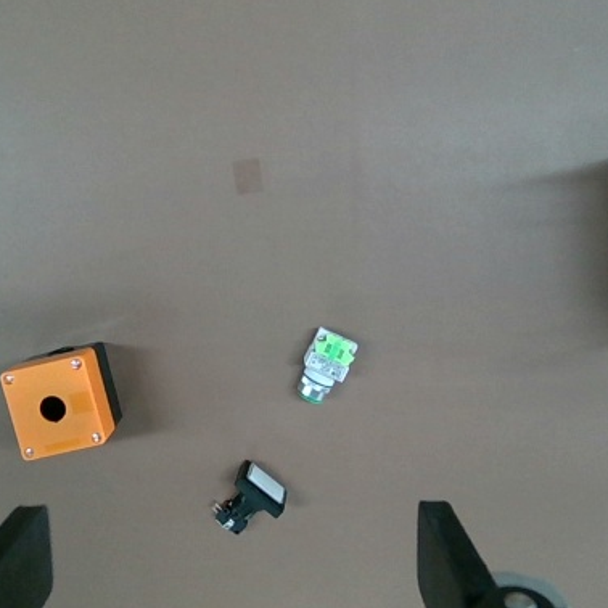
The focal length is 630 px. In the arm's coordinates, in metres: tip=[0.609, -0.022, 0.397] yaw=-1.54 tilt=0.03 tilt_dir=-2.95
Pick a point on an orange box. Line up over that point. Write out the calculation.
Orange box: pixel (63, 399)
Going straight down, the gripper lands at: (263, 299)
Gap right in the image: about -0.164 m
Gap up in the image: about -0.071 m
Image right, in the arm's axes = (cos(yaw), sin(yaw)) = (cos(-1.54), sin(-1.54)) = (0.031, -1.000)
Image up, in the arm's axes = (-sin(yaw), cos(yaw)) = (1.000, 0.031)
Move = gap right * image right + gap up * image up = -0.164 * (0.031, -1.000) + (-0.071) * (1.000, 0.031) = (-0.076, 0.162) m
Target = tip + move = (0.609, -0.022) + (-0.076, 0.162) = (0.533, 0.140) m
Distance to move = sqrt((-0.076)^2 + 0.162^2) = 0.179 m
Lined up already (within 0.02 m)? 0.179 >= 0.02, so no
